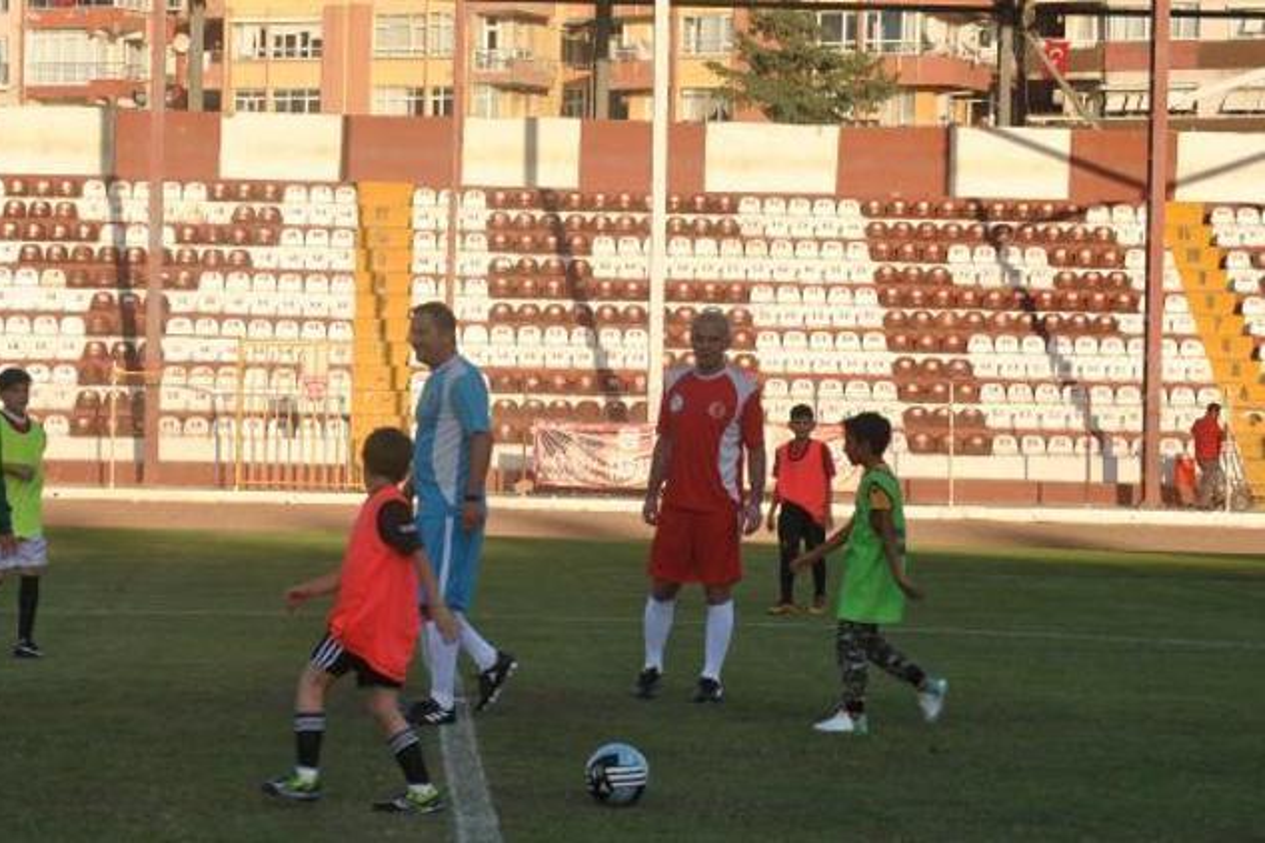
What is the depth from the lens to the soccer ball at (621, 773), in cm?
1160.2
